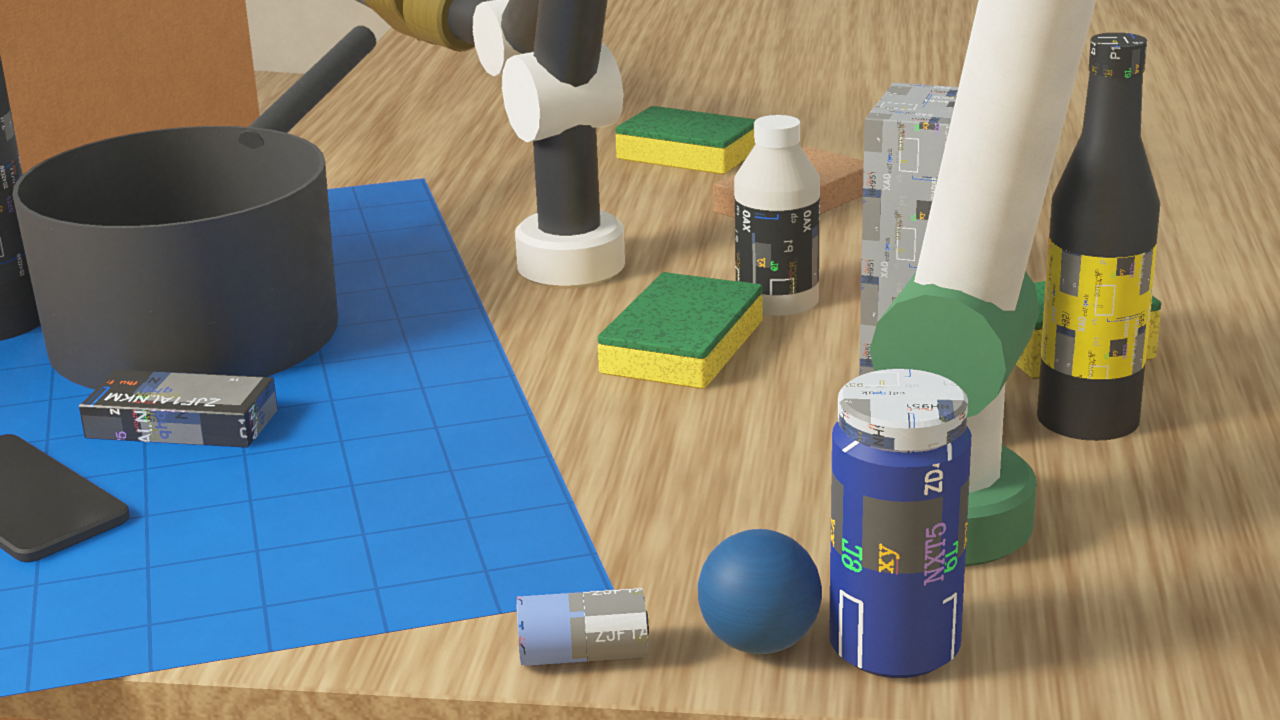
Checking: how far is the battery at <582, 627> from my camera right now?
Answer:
approx. 863 mm
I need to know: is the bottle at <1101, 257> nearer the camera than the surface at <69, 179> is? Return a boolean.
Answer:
true
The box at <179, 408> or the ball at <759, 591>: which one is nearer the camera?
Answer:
the ball
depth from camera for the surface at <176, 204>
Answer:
approx. 1308 mm
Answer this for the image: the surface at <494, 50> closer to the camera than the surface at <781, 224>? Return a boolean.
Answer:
false
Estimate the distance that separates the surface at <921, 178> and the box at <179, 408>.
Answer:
approx. 456 mm
